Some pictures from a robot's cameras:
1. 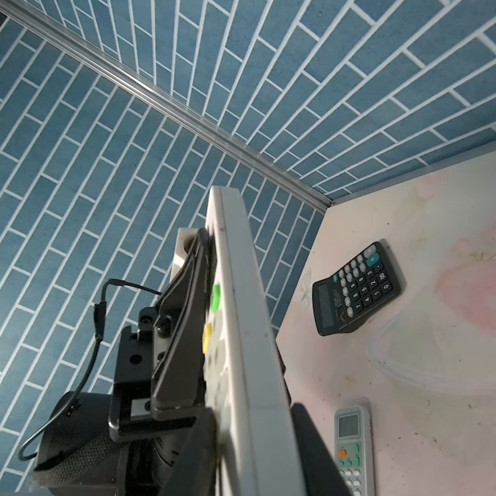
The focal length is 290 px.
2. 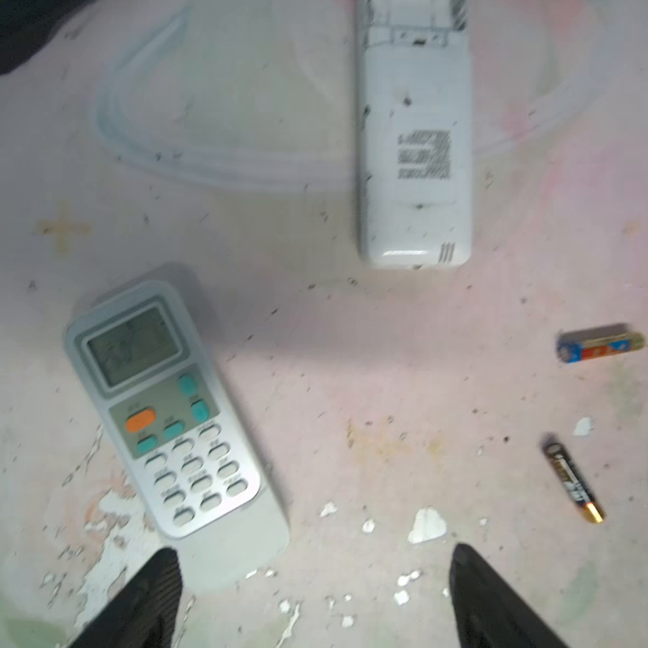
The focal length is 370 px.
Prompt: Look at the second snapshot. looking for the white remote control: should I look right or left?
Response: Left.

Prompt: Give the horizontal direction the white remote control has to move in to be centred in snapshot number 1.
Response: Left.

